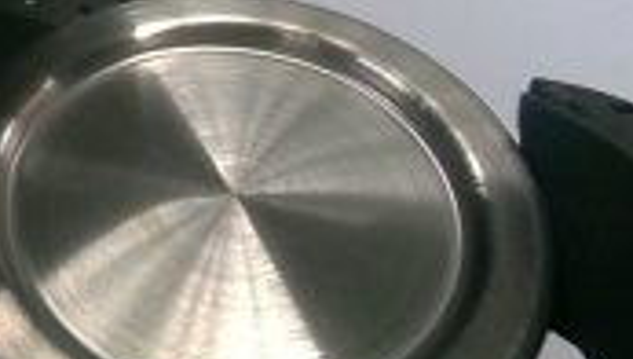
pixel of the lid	(232, 195)
